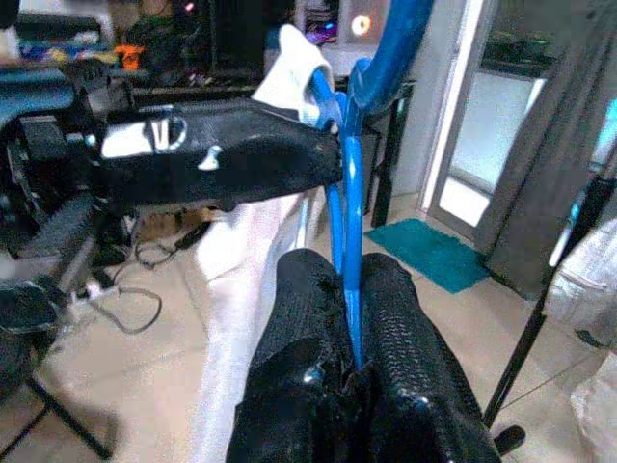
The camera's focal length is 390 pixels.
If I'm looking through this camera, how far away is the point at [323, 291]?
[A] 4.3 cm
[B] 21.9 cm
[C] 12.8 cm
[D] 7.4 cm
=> [D]
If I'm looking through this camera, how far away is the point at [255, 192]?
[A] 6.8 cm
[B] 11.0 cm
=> [B]
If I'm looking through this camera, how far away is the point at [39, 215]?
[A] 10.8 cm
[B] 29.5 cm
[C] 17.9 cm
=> [A]
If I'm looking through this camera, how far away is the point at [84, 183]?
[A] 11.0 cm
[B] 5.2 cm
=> [A]
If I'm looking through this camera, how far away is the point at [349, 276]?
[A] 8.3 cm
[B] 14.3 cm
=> [A]
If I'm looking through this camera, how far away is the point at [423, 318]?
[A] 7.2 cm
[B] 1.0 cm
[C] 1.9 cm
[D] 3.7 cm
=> [A]
